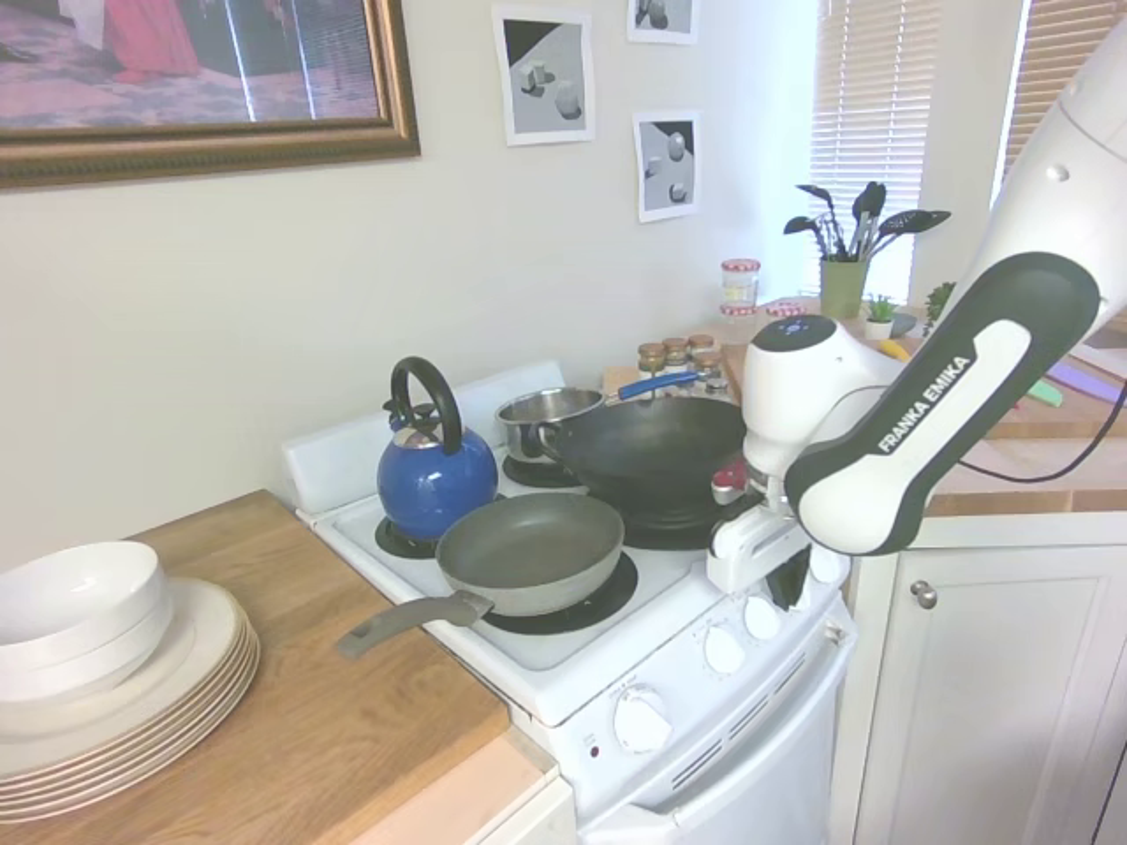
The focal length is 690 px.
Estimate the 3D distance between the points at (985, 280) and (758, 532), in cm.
31.8
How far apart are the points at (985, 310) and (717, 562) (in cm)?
34.4
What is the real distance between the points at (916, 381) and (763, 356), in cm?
15.5
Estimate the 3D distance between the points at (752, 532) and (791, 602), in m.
0.166
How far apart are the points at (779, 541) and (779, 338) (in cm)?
21.5
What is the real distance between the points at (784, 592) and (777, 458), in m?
0.200
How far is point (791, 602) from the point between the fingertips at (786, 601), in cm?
1.6
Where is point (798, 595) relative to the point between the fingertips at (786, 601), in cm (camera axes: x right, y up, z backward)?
0.9, 0.9, 1.4
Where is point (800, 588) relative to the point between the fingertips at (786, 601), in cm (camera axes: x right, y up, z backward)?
0.9, 1.8, 1.8
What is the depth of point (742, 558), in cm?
65.2
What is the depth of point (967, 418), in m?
0.425
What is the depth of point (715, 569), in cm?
66.7
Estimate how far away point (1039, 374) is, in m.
0.396
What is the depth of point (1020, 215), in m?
0.391
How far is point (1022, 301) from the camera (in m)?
0.382
